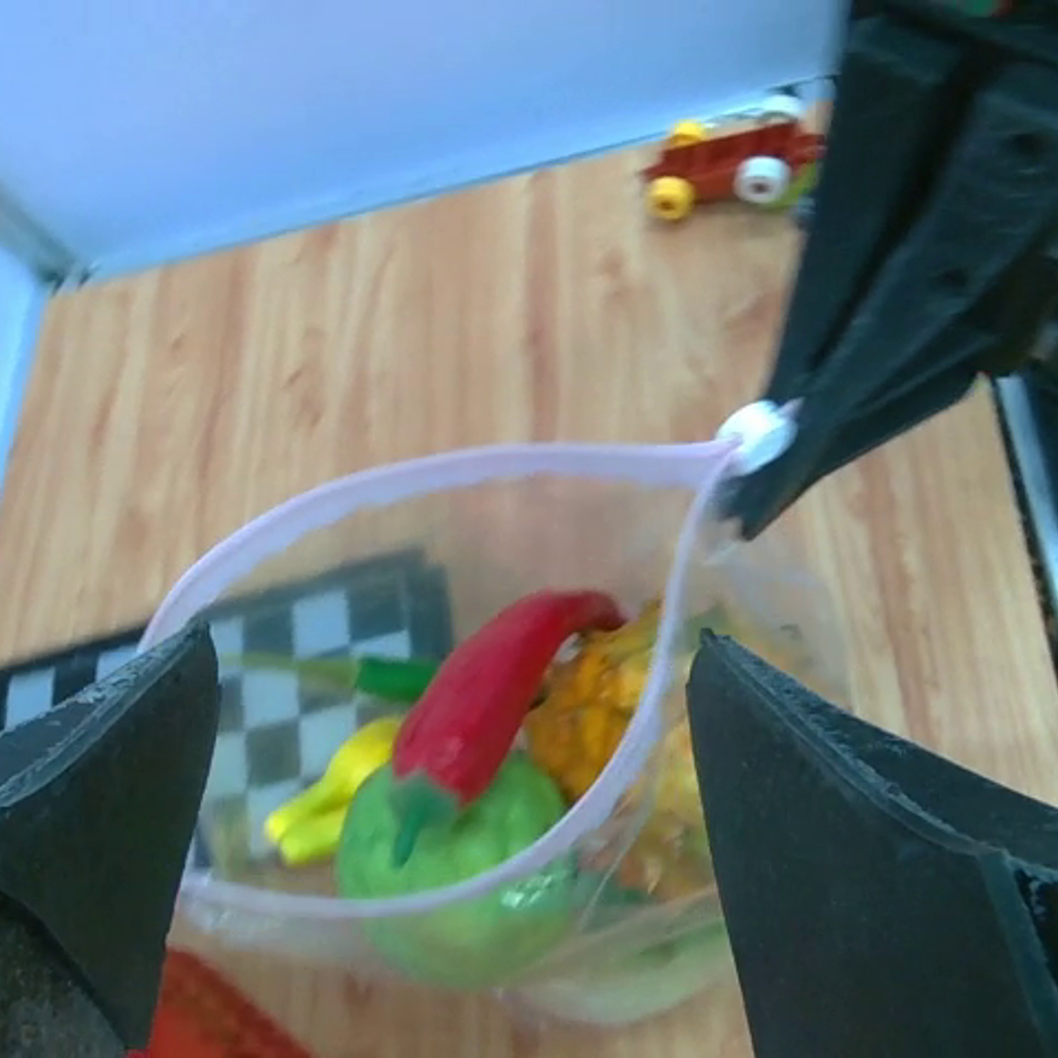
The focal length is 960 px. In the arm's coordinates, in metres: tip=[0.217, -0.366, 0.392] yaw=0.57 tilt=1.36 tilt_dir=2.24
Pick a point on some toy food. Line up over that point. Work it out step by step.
Toy food: at (461, 726)
Where the gripper would land: (759, 884)
Gap right in the image: about -0.044 m
Gap up in the image: about 0.017 m
Image right, in the arm's axes = (cos(yaw), sin(yaw)) = (cos(0.57), sin(0.57)) = (0.842, 0.540)
Image up, in the arm's axes = (-sin(yaw), cos(yaw)) = (-0.540, 0.842)
Move = gap right * image right + gap up * image up = -0.044 * (0.842, 0.540) + 0.017 * (-0.540, 0.842) = (-0.046, -0.009) m
Target = tip + move = (0.217, -0.366) + (-0.046, -0.009) = (0.171, -0.375) m
Distance to move = sqrt((-0.046)^2 + (-0.009)^2) = 0.047 m
Already lined up (within 0.02 m)? 0.047 >= 0.02, so no
